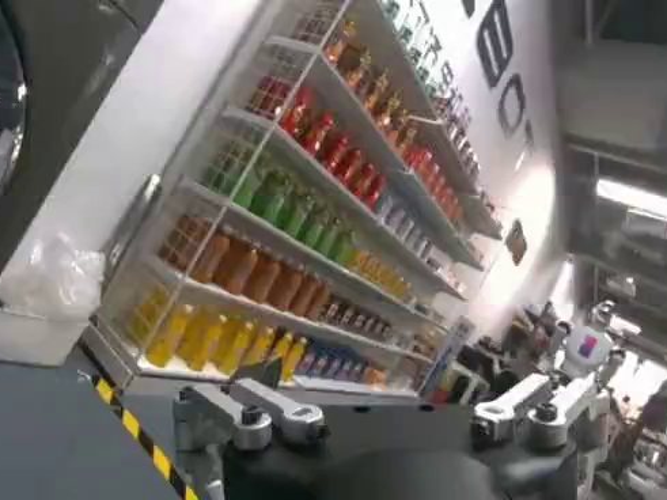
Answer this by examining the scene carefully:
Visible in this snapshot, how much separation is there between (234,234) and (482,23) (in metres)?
1.86

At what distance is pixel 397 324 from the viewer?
3.02 m

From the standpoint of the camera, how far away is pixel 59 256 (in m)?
1.26

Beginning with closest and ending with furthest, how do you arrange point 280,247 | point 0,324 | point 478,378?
point 0,324 < point 280,247 < point 478,378

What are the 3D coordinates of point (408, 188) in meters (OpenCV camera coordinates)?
(0.385, -0.314, 2.255)

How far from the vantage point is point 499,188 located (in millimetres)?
3516

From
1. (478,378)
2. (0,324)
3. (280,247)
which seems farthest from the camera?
(478,378)

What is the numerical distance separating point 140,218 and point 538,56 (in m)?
2.93

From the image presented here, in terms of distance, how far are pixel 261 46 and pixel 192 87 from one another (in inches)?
10.52

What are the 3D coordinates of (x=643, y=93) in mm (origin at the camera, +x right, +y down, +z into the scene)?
(2200, -1114, 2986)

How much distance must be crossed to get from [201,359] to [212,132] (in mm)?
790

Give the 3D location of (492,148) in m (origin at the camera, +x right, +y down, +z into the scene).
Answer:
(1.151, -0.729, 3.134)

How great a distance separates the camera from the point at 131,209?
57.09 inches

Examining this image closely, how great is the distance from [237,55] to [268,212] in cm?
52.6

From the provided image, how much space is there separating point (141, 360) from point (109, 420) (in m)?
0.23

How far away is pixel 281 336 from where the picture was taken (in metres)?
2.02

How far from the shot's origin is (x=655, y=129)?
10.439 ft

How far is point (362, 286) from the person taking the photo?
234.1cm

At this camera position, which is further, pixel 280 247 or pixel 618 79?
pixel 618 79

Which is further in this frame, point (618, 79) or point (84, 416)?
point (618, 79)

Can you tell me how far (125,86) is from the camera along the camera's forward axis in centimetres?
130.1

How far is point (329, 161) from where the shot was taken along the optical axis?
171.1 centimetres
